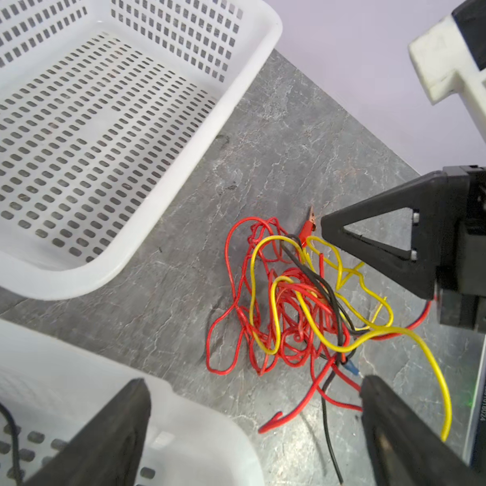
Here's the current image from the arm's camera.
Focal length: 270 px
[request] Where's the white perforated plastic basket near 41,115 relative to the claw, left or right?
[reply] left
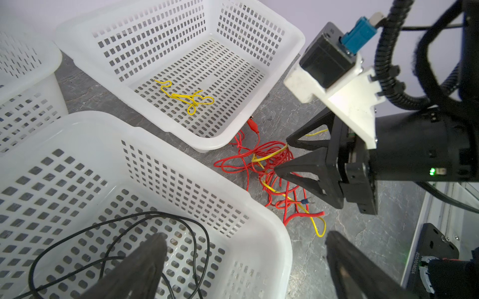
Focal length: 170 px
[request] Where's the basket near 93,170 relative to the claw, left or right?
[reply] left
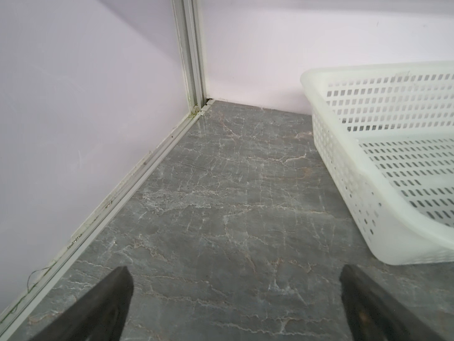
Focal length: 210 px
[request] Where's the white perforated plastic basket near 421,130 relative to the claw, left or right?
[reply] right
